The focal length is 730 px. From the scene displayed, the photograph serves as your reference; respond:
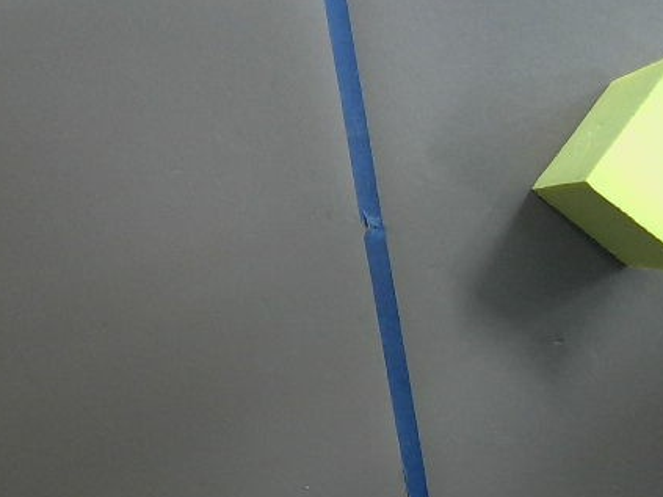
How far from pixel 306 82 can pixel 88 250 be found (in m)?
0.123

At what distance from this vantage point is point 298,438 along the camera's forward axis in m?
0.331

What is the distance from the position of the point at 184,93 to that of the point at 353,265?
108 millimetres

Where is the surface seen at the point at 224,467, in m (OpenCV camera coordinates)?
(-0.049, 0.100, 0.328)

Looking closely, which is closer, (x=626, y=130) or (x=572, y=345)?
(x=626, y=130)

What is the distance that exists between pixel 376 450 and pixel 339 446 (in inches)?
0.69

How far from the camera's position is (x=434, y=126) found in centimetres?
33.3

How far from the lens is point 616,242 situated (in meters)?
0.318

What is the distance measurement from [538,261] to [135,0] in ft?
0.704

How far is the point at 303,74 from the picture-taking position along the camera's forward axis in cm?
32.8

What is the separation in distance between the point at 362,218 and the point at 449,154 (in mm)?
49

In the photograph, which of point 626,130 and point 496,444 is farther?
point 496,444

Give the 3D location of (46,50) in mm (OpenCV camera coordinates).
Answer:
(-125, -87, 319)

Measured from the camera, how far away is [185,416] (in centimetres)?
32.7

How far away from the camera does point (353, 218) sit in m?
0.331

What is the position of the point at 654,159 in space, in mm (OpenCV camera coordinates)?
(121, -34, 280)

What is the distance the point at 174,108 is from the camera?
1.062 ft

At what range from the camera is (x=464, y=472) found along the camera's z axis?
337mm

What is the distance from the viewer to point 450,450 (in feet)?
1.102

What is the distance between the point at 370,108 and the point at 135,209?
11.4cm

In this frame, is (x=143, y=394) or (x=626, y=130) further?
(x=143, y=394)
